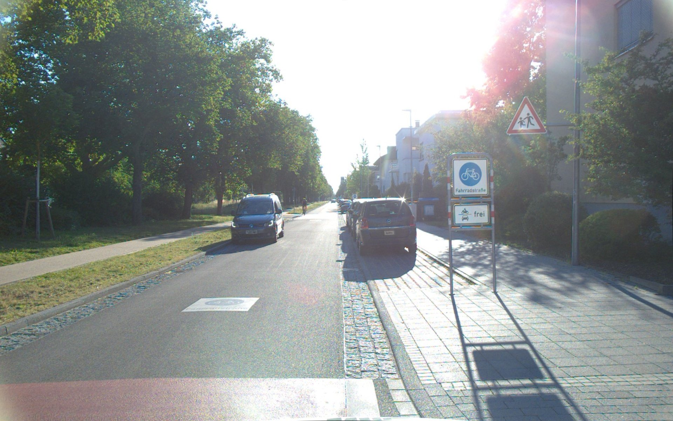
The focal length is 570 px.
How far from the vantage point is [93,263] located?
554 inches

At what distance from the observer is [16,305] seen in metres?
8.94

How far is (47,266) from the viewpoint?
13.3m

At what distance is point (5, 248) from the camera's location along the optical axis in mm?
16050

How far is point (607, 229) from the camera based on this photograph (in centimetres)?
1178

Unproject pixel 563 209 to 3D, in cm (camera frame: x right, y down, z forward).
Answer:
(577, 6, 1475)

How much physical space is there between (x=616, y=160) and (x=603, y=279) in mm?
2028

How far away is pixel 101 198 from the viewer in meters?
27.4

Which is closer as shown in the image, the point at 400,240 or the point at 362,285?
the point at 362,285

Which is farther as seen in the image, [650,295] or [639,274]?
[639,274]

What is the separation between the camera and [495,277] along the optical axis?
10855 mm

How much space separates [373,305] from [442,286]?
1.95 m

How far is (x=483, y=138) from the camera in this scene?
2349 centimetres

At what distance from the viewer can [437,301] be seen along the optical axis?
8.77m

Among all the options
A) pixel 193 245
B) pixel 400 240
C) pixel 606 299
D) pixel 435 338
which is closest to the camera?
pixel 435 338

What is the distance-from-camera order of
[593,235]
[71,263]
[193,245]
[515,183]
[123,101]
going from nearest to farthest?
[593,235] < [71,263] < [515,183] < [193,245] < [123,101]

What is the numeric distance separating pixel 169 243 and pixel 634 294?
1589cm

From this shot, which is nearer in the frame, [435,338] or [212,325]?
[435,338]

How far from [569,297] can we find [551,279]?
1.59 meters

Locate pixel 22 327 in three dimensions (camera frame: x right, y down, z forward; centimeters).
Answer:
(-424, 152, 750)

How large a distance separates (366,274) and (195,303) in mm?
4757

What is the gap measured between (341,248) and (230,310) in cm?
1097

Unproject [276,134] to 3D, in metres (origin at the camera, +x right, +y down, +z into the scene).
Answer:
(-5.53, -5.79, 47.60)
